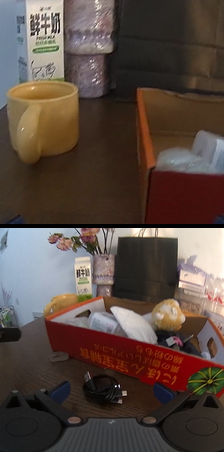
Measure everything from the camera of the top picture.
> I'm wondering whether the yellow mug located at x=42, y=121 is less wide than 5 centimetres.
No.
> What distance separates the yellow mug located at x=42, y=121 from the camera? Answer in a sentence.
The z-distance from the camera to the yellow mug located at x=42, y=121 is 13.4 inches.
